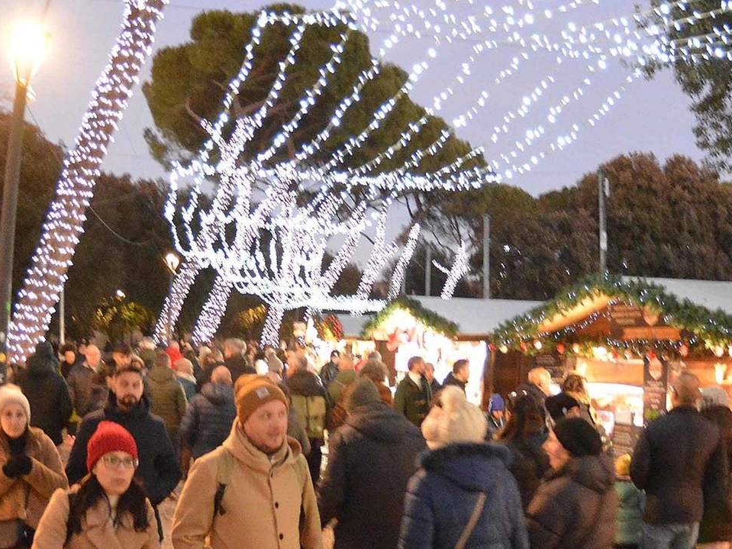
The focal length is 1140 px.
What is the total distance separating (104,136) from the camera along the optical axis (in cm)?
1581

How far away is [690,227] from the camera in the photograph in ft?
134

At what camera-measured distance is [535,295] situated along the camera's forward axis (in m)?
44.5

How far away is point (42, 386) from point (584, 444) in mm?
5077

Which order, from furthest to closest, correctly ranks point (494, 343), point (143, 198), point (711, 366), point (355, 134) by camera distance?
point (143, 198), point (355, 134), point (494, 343), point (711, 366)

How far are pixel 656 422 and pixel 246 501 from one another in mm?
3267

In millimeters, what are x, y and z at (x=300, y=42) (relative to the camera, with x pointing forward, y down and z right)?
(29260, -5959, -1686)

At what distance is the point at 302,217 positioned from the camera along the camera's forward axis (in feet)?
104

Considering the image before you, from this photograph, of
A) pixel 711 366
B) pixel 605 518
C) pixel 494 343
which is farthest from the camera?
pixel 494 343

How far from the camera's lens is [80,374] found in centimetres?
1163

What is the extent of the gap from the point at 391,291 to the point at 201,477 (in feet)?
150

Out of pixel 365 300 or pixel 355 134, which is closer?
pixel 355 134

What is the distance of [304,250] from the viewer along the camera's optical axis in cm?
3276

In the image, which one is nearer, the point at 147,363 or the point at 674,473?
the point at 674,473

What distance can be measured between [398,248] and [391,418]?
152 feet

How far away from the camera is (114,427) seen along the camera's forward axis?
4.03m

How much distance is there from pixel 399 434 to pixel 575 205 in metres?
40.4

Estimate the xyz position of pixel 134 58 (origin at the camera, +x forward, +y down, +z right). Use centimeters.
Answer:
(1565, -297, -318)

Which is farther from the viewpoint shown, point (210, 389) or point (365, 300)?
point (365, 300)

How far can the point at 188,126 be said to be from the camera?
31.5m

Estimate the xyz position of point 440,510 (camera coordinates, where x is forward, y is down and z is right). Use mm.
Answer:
(3994, 825, 262)

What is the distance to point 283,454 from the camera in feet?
14.0

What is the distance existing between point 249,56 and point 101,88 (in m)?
7.11
